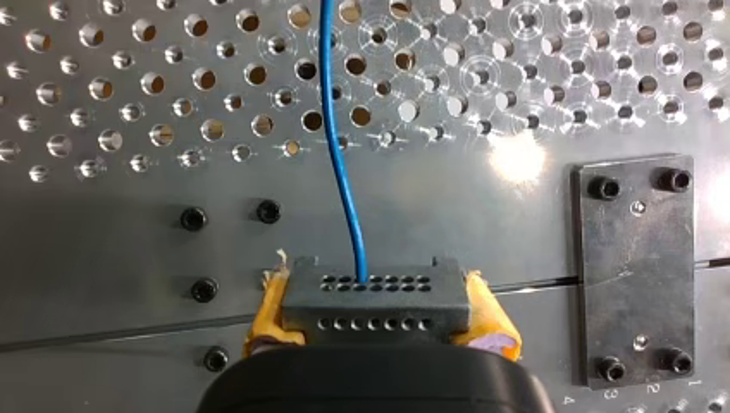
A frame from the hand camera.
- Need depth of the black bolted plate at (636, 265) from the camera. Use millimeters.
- 224 mm.
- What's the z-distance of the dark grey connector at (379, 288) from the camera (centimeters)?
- 12.0 cm.
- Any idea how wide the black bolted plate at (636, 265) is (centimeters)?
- 5.0 cm.
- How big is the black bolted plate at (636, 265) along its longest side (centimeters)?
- 10.0 cm.
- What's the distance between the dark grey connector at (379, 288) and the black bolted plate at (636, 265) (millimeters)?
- 153 mm.
